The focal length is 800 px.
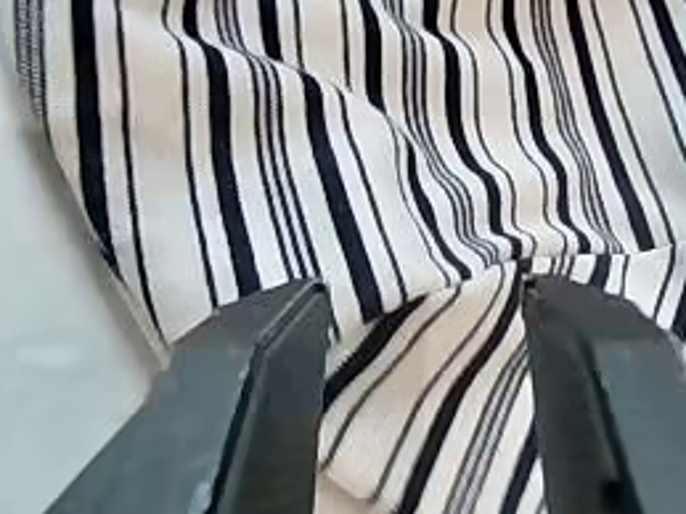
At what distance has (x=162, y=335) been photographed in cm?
14.0

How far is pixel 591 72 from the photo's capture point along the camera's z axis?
187 mm

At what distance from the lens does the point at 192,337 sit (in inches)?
3.27

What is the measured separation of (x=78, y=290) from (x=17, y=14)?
52 millimetres

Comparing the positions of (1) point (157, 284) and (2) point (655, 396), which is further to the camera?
(1) point (157, 284)

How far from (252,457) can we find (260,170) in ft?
0.286

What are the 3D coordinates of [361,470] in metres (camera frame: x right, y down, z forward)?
(0.003, 0.037, 0.141)

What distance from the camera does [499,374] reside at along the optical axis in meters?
0.150

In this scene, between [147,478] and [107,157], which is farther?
[107,157]

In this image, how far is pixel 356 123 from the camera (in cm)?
15.9

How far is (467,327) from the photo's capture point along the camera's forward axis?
0.150 m

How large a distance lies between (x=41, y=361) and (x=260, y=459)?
0.251 feet

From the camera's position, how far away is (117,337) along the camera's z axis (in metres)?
0.141

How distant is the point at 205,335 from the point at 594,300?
0.134 feet

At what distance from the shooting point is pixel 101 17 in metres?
0.151

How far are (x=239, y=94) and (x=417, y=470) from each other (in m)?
0.076

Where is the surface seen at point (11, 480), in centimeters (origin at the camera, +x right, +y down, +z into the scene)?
(-4.9, 3.4, 12.9)

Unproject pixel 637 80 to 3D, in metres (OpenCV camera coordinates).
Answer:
(0.071, -0.043, 0.188)

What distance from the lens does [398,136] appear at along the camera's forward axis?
162mm
